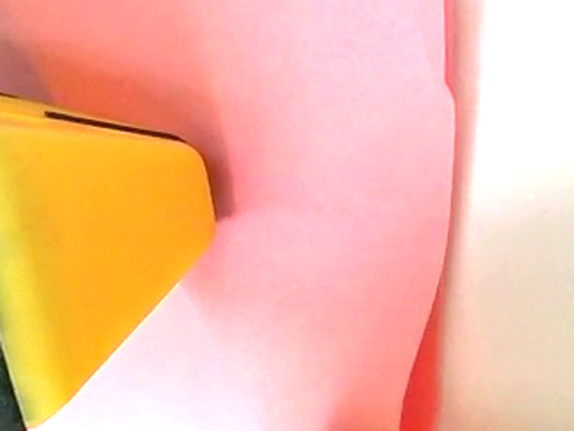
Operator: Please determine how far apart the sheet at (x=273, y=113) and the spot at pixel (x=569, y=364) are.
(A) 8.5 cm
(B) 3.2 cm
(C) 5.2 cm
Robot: C
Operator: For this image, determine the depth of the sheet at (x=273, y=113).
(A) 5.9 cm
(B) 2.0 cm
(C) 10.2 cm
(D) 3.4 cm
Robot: C
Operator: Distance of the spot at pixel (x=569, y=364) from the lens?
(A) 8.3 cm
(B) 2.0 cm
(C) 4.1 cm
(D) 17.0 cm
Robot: A
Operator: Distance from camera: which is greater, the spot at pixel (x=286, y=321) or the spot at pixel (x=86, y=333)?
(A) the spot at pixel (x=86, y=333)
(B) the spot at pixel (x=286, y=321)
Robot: B
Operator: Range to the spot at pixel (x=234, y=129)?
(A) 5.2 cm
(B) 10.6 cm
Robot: B
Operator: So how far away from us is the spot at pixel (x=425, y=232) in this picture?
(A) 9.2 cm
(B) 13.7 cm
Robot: A
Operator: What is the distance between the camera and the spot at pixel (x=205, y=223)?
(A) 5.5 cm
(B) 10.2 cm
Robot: B
